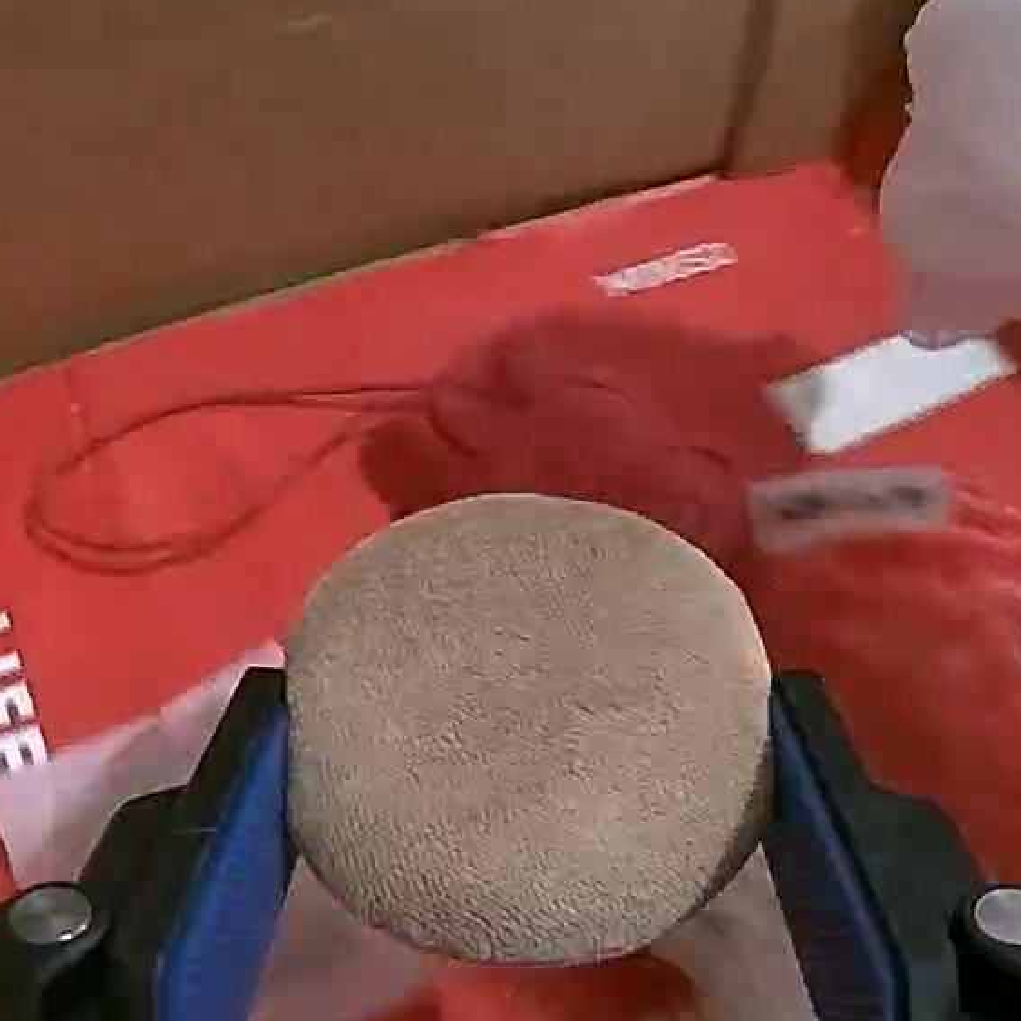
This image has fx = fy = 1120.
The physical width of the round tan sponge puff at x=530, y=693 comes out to 49 mm.
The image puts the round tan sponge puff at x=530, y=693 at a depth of 111 mm.
